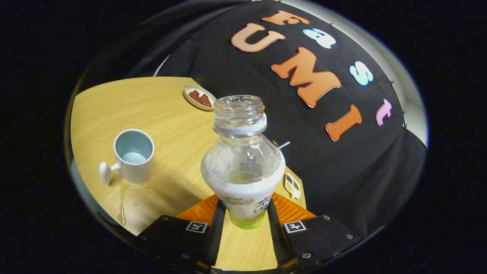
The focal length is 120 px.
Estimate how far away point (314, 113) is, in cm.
62.6
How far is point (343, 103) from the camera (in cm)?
54.8
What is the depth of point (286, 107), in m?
0.66
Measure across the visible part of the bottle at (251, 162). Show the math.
True size ≈ 5.9 cm
Edges: (206, 152), (284, 170)
Apparent size = √((284 - 206)² + (170 - 152)²) = 80 px
